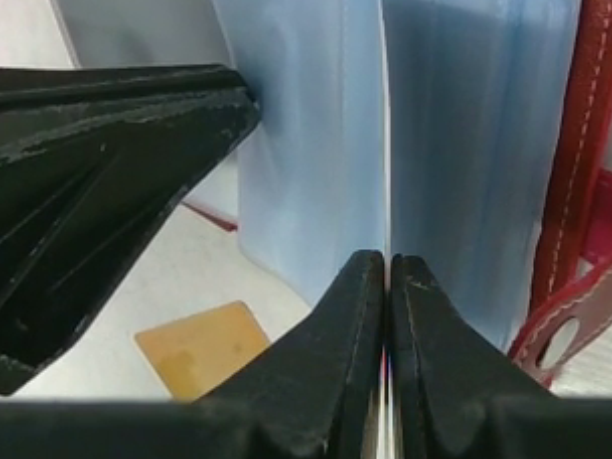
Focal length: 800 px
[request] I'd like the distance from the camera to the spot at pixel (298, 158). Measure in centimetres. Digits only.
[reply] 19.3
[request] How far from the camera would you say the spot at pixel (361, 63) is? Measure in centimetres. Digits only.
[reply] 16.4
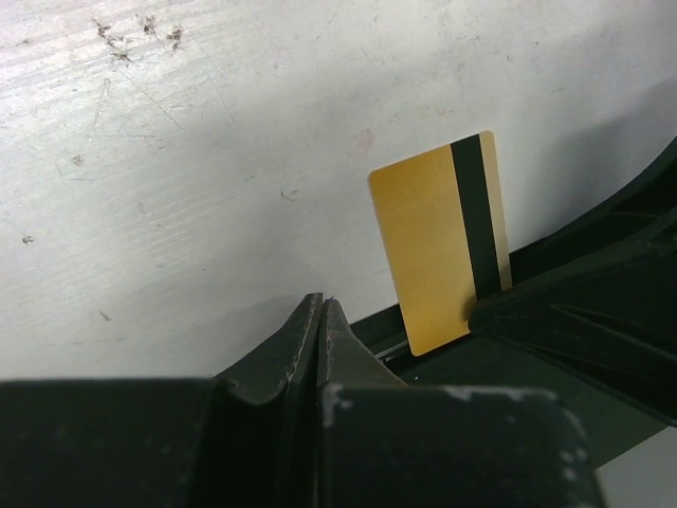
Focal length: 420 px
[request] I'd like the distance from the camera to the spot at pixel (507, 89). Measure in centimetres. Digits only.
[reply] 15.6
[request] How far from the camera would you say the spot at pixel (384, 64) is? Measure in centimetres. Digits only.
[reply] 14.0
